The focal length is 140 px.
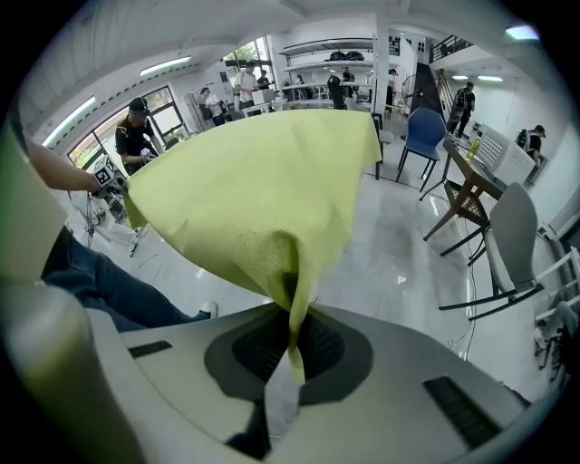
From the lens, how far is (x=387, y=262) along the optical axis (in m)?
1.184

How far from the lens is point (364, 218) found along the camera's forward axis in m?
1.513

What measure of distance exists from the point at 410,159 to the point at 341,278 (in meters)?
3.018

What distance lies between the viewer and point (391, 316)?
91.4 cm

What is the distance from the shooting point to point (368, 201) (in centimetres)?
165.4

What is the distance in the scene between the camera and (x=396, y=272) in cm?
111.1

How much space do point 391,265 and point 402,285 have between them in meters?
0.221

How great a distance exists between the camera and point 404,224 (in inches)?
54.00

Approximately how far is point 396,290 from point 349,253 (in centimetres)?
57.0

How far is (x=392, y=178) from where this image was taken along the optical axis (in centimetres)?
184.0

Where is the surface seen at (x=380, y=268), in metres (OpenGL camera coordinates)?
(0.864, -0.331, -1.169)

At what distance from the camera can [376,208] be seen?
1.566 metres

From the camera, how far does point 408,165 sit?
2018 millimetres

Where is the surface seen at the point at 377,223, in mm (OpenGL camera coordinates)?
(1017, 124, -1452)

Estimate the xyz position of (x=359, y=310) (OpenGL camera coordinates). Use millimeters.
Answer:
(585, -641, -1010)
